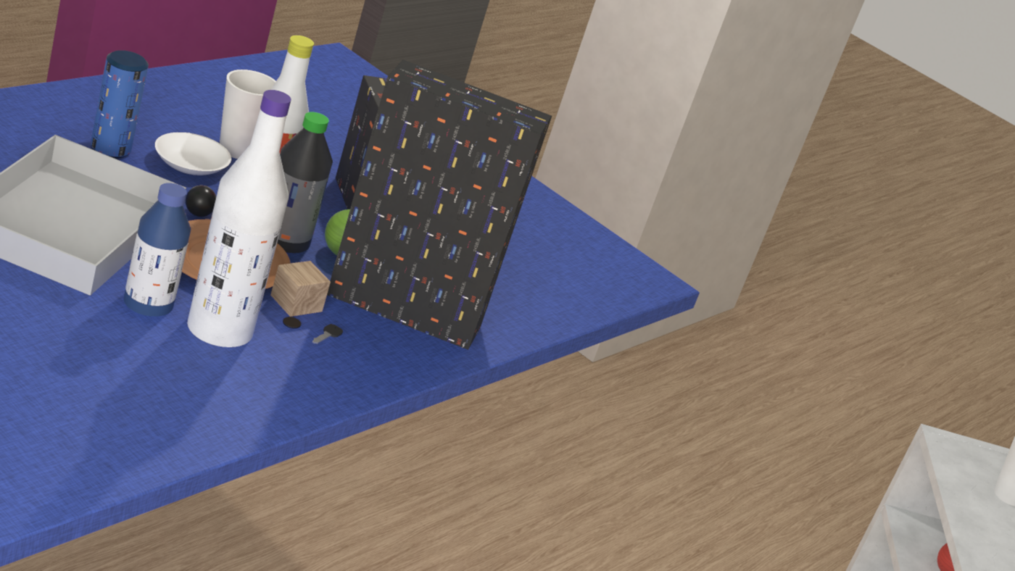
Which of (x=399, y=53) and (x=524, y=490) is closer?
(x=524, y=490)

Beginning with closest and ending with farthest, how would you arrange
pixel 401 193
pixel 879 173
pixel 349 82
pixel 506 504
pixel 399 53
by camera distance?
1. pixel 401 193
2. pixel 349 82
3. pixel 506 504
4. pixel 399 53
5. pixel 879 173

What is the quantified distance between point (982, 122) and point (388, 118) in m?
4.58

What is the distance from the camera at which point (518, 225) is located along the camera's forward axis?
2.36 m

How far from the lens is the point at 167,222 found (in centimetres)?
185.5

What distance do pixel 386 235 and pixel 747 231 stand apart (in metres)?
2.24

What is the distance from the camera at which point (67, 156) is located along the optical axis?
2119mm

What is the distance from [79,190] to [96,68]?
157.9 centimetres

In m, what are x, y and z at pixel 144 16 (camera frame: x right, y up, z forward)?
(-0.779, 0.578, 3.608)

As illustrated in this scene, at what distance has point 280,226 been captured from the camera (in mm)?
1853

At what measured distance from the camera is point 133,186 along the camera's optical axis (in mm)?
2112

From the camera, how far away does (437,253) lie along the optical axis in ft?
6.54

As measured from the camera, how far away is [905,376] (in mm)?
4278

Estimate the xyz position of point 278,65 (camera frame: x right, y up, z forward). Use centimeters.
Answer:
(-35.1, 33.7, 257.4)

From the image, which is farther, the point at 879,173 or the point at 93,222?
the point at 879,173

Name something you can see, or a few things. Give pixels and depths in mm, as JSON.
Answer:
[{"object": "coin", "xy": [291, 322], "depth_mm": 1977}, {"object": "key", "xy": [328, 332], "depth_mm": 1980}]

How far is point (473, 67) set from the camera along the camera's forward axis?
16.928ft

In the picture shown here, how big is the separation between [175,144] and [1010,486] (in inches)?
50.02
